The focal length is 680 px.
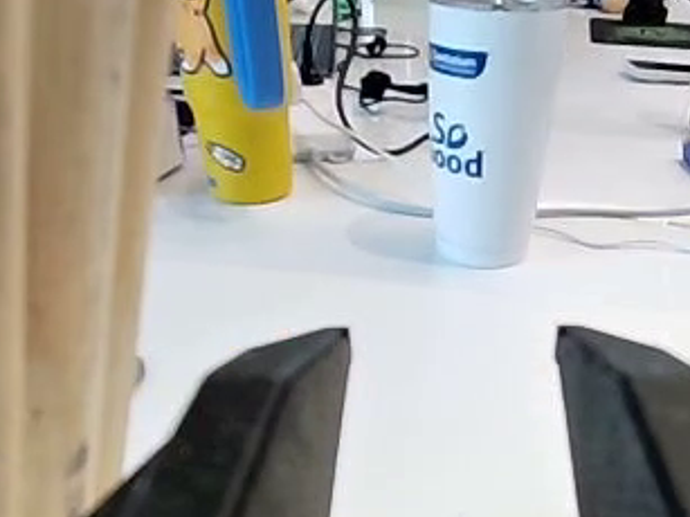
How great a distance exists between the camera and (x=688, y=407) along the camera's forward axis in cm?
6.4

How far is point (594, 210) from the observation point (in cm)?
51.6

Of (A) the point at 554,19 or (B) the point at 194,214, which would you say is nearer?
(A) the point at 554,19

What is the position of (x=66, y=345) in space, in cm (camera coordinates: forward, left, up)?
(8.9, 3.4, -1.1)

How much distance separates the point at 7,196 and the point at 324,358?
0.039 meters

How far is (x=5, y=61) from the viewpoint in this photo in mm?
75

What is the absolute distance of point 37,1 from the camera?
0.247ft

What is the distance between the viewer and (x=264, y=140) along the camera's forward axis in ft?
1.768

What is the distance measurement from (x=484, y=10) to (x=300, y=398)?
35.9 centimetres

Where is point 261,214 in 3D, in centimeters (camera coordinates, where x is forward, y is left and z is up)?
(52.4, 6.0, 3.1)

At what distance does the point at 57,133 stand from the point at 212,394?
33 mm

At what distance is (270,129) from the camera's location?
541 millimetres

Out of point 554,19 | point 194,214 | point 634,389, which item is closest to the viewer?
point 634,389

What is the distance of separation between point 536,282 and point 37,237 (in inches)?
14.80

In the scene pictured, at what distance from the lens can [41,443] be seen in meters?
0.091

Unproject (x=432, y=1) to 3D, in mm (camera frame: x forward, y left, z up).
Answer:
(415, -53, 150)

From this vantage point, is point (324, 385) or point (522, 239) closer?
point (324, 385)

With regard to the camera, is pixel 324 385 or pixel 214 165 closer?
pixel 324 385

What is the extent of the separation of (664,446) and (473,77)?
371 mm

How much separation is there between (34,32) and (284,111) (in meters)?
0.477

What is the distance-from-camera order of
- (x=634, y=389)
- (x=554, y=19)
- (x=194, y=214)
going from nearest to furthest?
(x=634, y=389)
(x=554, y=19)
(x=194, y=214)

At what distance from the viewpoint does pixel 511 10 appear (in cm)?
38.8

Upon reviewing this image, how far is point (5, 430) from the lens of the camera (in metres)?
0.088
